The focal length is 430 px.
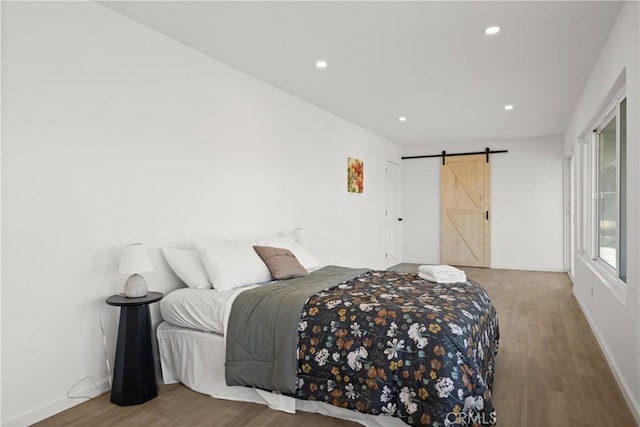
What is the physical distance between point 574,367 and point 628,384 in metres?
0.59

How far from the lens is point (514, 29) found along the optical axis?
3184 mm

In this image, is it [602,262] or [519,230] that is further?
[519,230]

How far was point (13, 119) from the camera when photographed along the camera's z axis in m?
2.40

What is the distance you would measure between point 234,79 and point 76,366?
273 centimetres

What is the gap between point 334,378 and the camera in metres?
2.45

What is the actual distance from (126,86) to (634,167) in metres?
3.34

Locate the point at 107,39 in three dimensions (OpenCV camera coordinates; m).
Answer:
(-1.45, -1.19, 2.91)

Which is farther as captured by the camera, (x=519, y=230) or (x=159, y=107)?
(x=519, y=230)

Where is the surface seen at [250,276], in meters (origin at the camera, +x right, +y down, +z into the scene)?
(-0.54, 0.49, 3.32)

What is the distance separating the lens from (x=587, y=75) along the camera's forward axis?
4.27 metres

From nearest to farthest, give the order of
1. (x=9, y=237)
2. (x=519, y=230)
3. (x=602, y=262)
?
1. (x=9, y=237)
2. (x=602, y=262)
3. (x=519, y=230)

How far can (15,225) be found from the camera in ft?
7.89

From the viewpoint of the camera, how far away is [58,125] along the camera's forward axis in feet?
8.60

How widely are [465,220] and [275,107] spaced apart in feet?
17.5

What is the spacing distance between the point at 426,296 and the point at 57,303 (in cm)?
234

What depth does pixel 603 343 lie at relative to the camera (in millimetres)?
3549

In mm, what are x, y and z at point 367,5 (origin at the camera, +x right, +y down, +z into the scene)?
(314, -1375, 2818)

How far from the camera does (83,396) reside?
275 centimetres

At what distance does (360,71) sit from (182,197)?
206 cm

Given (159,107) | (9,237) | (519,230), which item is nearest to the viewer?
(9,237)

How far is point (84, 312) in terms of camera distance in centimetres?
277

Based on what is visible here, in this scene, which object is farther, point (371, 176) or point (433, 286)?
point (371, 176)
